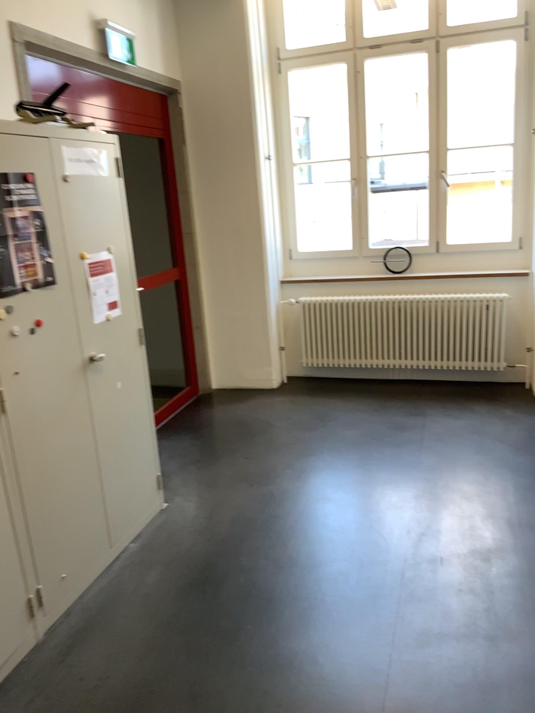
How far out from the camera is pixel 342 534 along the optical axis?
110 inches

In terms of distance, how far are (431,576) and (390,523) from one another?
0.43 m

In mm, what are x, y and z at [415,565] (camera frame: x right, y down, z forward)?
(633, 921, 2531)

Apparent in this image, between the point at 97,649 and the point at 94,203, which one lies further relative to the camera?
the point at 94,203

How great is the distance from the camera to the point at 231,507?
3121mm

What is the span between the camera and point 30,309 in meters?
2.23

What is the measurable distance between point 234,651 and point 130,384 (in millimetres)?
1364

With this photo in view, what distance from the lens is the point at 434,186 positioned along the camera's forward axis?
478cm

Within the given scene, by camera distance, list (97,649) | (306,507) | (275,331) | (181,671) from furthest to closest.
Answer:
(275,331)
(306,507)
(97,649)
(181,671)

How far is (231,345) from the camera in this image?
16.3 ft

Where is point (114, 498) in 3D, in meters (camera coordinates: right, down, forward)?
(-0.72, 0.71, 2.82)

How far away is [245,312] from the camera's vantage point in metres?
4.89

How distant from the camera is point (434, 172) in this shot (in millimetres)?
4766

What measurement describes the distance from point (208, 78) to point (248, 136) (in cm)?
51

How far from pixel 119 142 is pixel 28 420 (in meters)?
2.84

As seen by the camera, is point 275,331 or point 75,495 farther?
point 275,331

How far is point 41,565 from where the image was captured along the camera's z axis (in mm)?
2311

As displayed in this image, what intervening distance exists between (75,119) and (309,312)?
235cm

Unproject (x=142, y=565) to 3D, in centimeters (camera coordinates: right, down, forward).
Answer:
(-56, 97, 267)

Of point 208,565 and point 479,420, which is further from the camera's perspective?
point 479,420

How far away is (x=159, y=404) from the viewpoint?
4.65 meters

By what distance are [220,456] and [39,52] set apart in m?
2.44

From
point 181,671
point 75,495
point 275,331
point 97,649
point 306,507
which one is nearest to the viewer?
point 181,671
